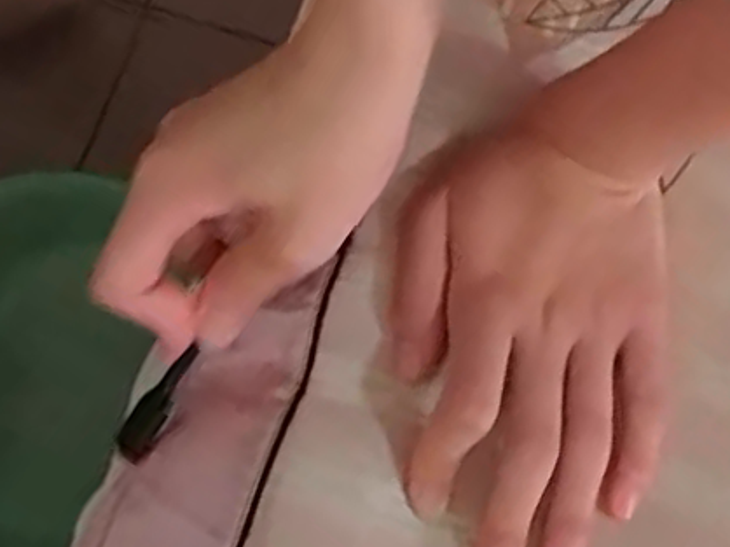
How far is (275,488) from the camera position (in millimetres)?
338

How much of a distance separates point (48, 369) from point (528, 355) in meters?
0.536

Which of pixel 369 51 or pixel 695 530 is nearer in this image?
pixel 369 51

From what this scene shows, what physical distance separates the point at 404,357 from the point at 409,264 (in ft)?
0.108

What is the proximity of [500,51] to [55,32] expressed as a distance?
22.60 inches

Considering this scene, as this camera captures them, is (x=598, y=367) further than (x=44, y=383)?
No

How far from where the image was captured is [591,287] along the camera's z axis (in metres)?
0.349

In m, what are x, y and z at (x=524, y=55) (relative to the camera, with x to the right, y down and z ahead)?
(0.064, -0.087, 0.399)

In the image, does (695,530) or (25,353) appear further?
(25,353)

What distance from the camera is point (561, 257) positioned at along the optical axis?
0.349 m

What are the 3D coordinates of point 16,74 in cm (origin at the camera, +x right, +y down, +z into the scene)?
(-29.3, -16.8, 85.7)

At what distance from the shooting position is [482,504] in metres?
0.337

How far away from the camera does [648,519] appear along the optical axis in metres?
0.339

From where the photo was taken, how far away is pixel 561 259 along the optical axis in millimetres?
349

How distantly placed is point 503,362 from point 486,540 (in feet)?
0.189

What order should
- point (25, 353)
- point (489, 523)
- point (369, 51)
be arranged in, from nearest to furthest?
point (369, 51) → point (489, 523) → point (25, 353)

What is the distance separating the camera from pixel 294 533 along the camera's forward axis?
1.100 feet

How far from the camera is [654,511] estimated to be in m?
0.340

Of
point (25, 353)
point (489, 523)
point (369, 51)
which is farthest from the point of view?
point (25, 353)

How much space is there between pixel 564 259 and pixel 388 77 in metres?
0.096

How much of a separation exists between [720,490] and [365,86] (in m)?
0.181

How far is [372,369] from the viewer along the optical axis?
0.361 metres

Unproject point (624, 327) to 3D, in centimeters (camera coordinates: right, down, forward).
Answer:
(9.0, 1.9, 34.7)
